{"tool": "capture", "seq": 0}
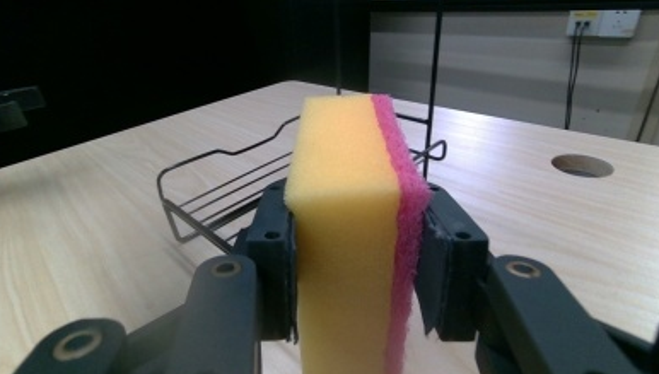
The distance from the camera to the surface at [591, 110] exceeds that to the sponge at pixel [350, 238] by one hundred fifteen centimetres.
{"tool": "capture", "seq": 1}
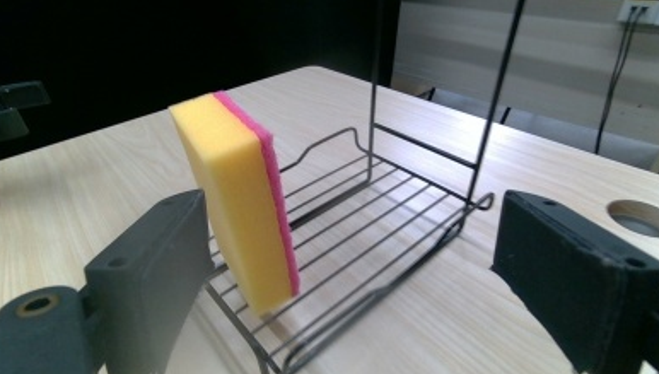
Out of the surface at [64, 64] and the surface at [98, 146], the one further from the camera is the surface at [64, 64].
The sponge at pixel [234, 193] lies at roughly sixteen centimetres from the camera.
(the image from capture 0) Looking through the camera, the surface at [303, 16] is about one hundred fourteen centimetres away.
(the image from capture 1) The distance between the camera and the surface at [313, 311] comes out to twenty-five centimetres.
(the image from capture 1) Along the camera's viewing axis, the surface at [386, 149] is forty-three centimetres out.
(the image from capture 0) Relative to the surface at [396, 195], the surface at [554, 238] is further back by twenty centimetres.
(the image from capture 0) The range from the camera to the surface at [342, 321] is nine centimetres.
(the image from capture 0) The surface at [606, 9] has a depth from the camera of one hundred three centimetres.
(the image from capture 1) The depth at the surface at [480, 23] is one hundred thirty-two centimetres.
